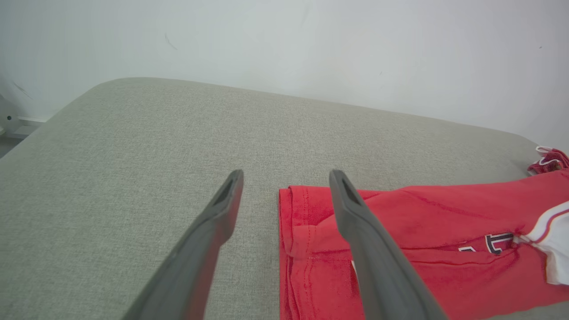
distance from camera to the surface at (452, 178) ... 30.2 centimeters
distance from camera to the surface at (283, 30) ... 49.5 centimeters
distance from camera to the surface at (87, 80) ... 55.4 centimeters
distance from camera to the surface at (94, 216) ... 19.0 centimeters
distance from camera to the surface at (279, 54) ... 52.9 centimeters
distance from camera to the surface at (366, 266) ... 6.3 centimeters
